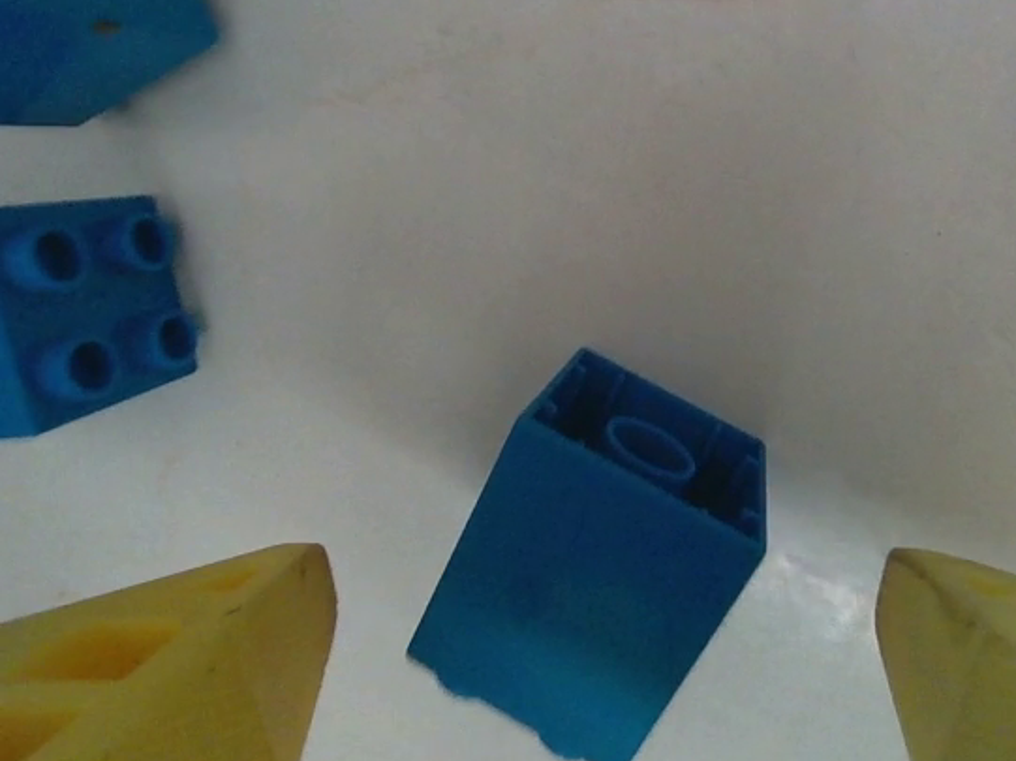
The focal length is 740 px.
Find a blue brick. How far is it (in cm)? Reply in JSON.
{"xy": [102, 0], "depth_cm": 9.2}
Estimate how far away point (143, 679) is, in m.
0.061
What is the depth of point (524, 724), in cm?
9.2
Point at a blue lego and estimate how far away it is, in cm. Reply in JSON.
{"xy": [611, 543], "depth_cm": 8.4}
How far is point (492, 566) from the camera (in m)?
0.088
